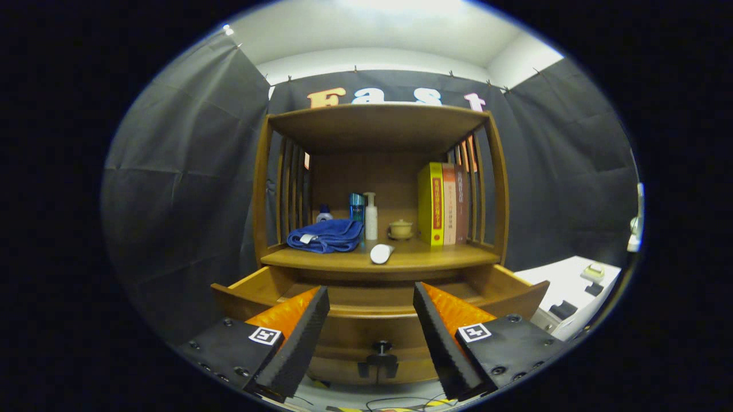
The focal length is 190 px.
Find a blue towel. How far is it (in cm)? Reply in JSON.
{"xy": [337, 232], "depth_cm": 48.8}
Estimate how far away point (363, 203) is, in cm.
66.0
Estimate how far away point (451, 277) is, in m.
0.504
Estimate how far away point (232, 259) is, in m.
0.695
